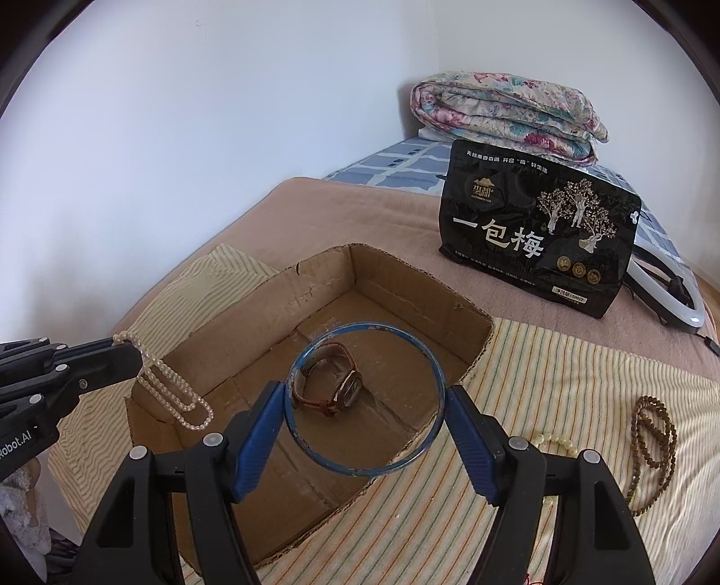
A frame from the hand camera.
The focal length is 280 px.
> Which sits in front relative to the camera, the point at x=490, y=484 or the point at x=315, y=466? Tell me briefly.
the point at x=490, y=484
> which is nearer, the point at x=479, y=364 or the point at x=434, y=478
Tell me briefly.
the point at x=434, y=478
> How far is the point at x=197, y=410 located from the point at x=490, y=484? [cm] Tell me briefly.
It comes to 24.4 centimetres.
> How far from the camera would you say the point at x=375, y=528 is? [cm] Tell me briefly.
Close to 14.5 centimetres.
